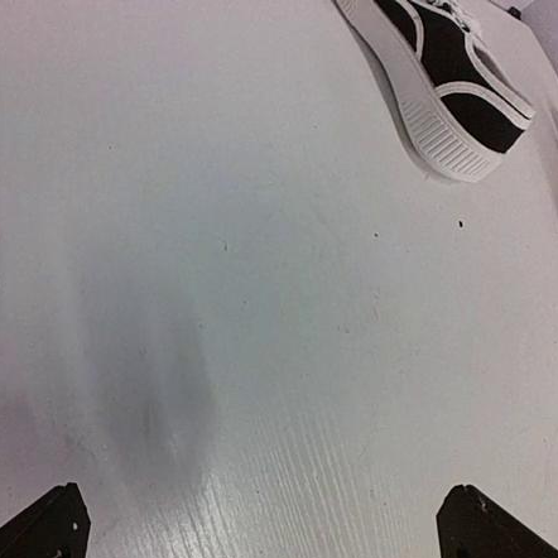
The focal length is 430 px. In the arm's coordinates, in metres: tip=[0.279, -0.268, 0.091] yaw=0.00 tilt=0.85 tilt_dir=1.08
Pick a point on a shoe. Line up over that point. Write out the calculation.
Shoe: pixel (462, 112)
Where the gripper would land: (170, 469)
Offset right in the picture: about 0.159 m
Offset up in the picture: about 0.207 m
Picture right, in the arm's axes = (cos(yaw), sin(yaw)) = (cos(0.00), sin(0.00)) = (1.000, 0.000)
Picture up, in the arm's axes = (-sin(yaw), cos(yaw)) = (0.000, 1.000)
Move = offset right * picture right + offset up * picture up = 0.159 * (1.000, 0.000) + 0.207 * (0.000, 1.000) = (0.159, 0.207) m
Goal = tip + move = (0.279, -0.268) + (0.159, 0.207) = (0.438, -0.061) m
Length of the move = sqrt(0.159^2 + 0.207^2) = 0.261 m
Lined up to begin with (within 0.02 m)? 0.261 >= 0.02, so no
